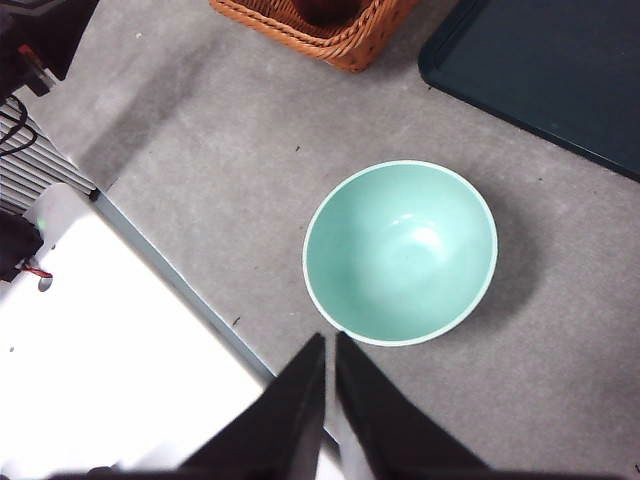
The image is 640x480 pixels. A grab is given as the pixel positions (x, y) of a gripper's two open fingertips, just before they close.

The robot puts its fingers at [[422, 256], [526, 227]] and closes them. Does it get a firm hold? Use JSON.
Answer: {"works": true}

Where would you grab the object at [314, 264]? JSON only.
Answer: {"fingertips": [[297, 284], [378, 261]]}

